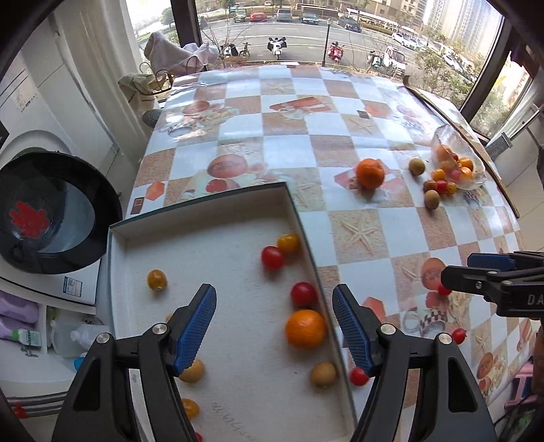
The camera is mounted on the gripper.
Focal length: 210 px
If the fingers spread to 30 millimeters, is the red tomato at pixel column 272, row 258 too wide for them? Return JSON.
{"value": false}

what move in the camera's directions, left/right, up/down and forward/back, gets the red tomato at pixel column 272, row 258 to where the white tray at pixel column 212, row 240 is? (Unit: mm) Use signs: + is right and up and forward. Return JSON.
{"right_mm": -63, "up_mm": 16, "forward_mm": 24}

